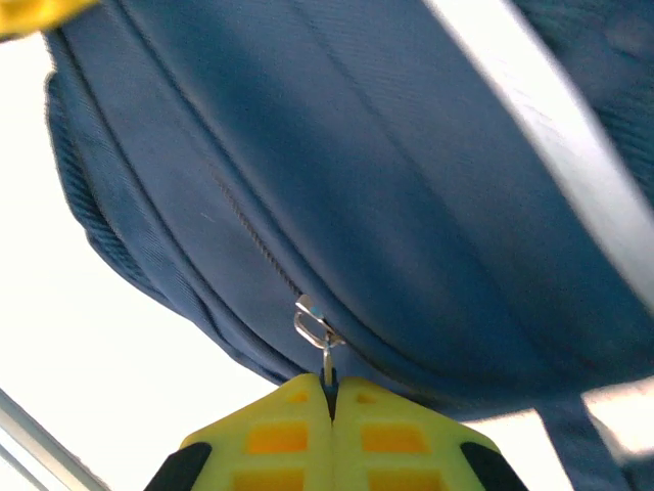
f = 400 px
Where along the depth axis is the spot at x=13, y=373, counting from the camera in inches?
Answer: Around 11 in.
Tell me the distance from the viewpoint to the spot at x=16, y=386. [inches]
Answer: Around 11 in.
Tell me how far into the scene the spot at x=53, y=317 sits, measured from the camera. [inches]
Answer: Around 10 in.
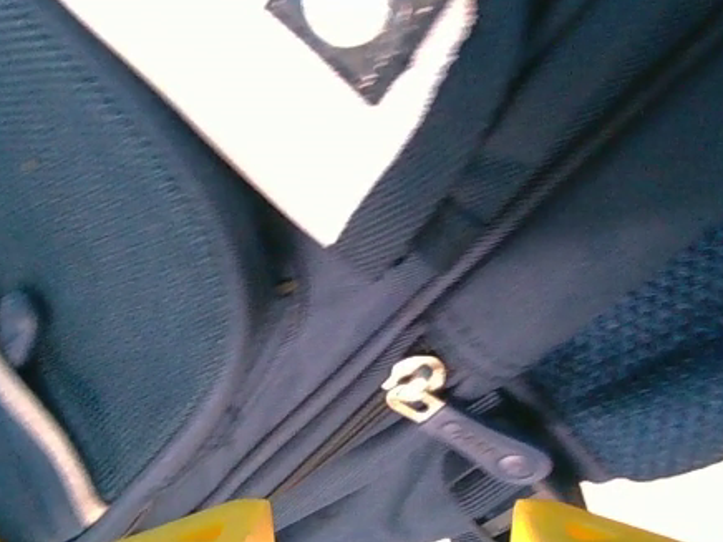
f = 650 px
Where along the depth axis is the spot at x=106, y=146, counting from the camera in inches?
Answer: Around 5 in.
Tell me the distance from the viewpoint to the spot at x=611, y=68. [inches]
Answer: Around 4 in.
Tell me how far into the scene the spot at x=232, y=206 sits, measured from the camera. [inches]
Answer: Around 5 in.
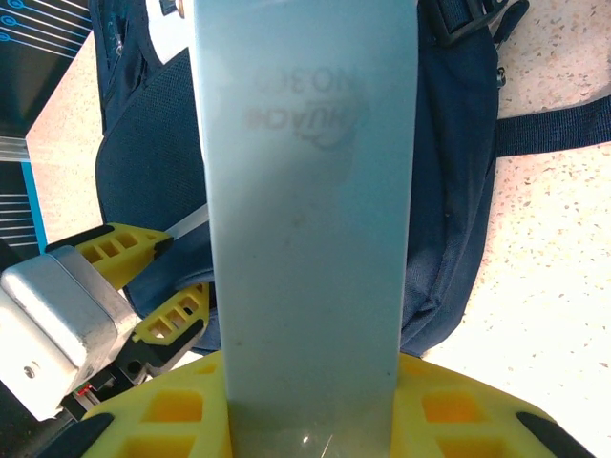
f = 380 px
Where along the depth axis is the spot at x=443, y=389, counting from the camera in inches?
Answer: Around 3 in.
Tell me the distance from the viewpoint to the spot at x=569, y=172. [inches]
Answer: Around 9 in.
Tell me how far into the scene the spot at x=413, y=397 sits, measured from the camera. [inches]
Answer: Around 3 in.
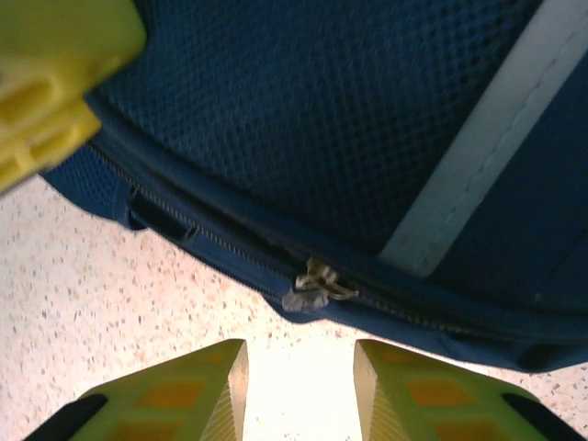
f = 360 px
Where along the depth axis is the spot at x=261, y=58, counting from the camera in inches?
Answer: Around 3 in.
Tell me the distance from the viewpoint to the spot at x=301, y=107. [inches]
Answer: Around 3 in.
Tell me how far into the scene the spot at x=273, y=143 sits, measured from the camera. [inches]
Answer: Around 3 in.
